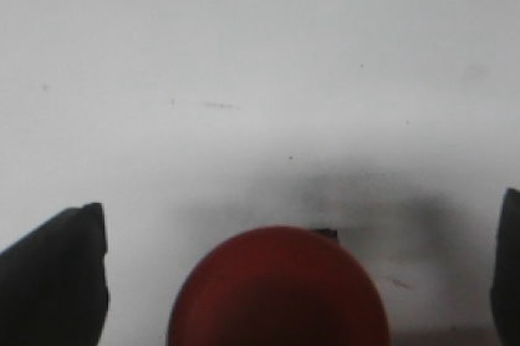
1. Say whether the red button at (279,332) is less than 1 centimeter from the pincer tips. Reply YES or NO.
NO.
